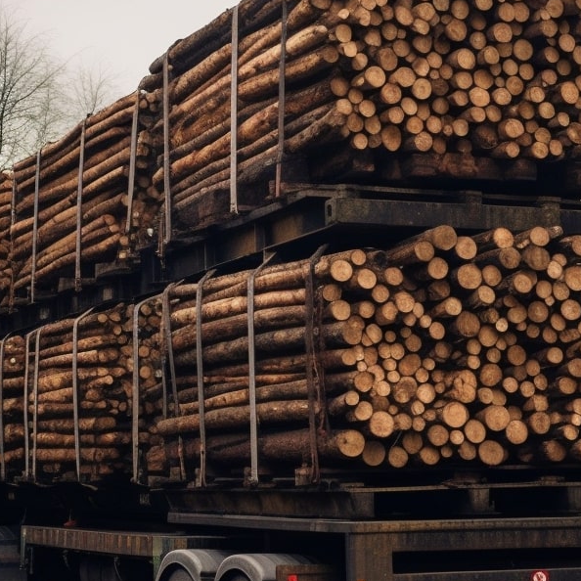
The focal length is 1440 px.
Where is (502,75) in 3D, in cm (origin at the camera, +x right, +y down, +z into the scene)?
(143, -145, 975)

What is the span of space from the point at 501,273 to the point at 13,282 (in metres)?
7.53

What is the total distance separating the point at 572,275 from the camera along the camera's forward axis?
9.38 metres

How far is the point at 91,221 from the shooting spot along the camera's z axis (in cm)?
1339

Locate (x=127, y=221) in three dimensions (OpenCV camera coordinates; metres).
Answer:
(-1.39, -0.59, 12.31)

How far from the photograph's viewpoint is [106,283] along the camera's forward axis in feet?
43.3

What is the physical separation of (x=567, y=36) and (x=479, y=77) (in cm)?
76

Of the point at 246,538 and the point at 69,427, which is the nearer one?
the point at 246,538

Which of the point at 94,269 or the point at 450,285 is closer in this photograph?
the point at 450,285

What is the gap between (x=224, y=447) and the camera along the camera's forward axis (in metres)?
10.4

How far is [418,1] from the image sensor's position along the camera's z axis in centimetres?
953

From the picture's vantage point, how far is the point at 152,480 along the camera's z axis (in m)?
11.6

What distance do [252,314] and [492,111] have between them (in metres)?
2.12

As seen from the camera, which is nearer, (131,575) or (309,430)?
(309,430)

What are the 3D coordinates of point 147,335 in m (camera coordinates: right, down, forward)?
(-1.20, 0.37, 12.07)

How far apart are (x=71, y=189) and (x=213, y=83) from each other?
3262 millimetres

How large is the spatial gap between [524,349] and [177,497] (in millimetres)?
3378

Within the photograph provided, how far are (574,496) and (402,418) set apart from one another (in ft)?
4.48

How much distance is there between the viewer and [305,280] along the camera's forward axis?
9.20 metres

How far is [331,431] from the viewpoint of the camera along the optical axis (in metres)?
9.02

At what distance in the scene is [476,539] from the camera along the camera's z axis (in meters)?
8.80
